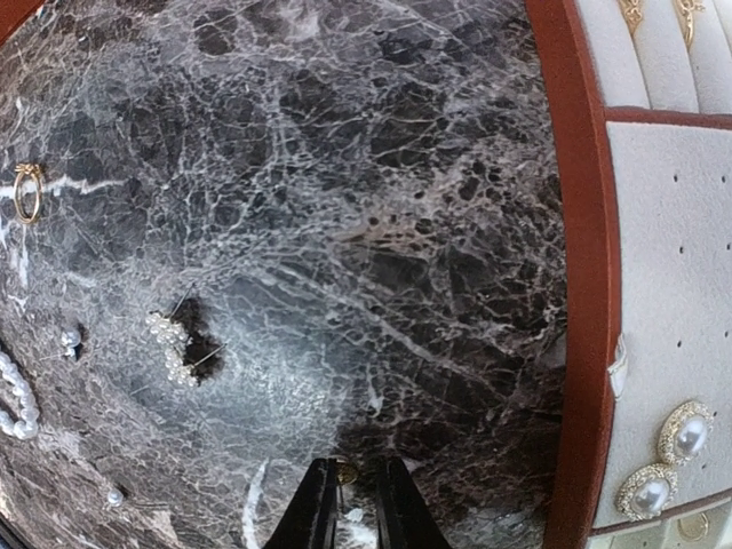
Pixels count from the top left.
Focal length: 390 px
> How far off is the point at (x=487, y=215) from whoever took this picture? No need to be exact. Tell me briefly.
Around 9 cm.
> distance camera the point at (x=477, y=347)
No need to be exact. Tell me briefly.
Approximately 9 cm.
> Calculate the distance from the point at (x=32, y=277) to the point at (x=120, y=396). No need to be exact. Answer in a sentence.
The distance is about 6 cm.
